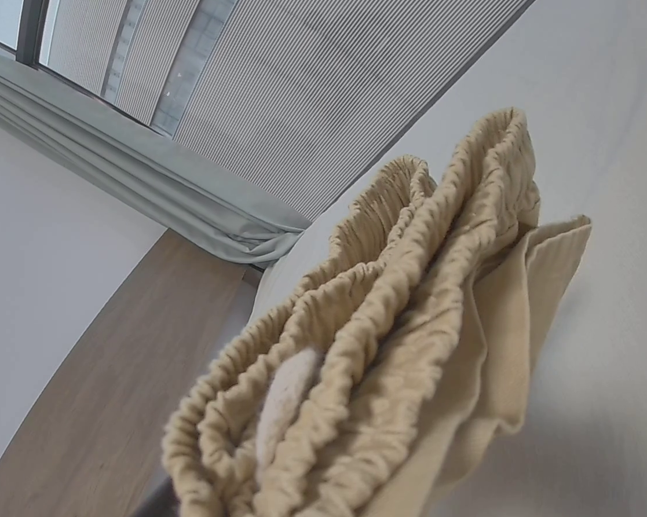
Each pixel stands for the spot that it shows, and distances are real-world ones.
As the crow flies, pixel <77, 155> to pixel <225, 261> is 79.9cm.
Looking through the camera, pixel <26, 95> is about 79.3cm away.
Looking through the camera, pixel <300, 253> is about 105.3cm away.
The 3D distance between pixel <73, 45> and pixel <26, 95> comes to 29.9cm.
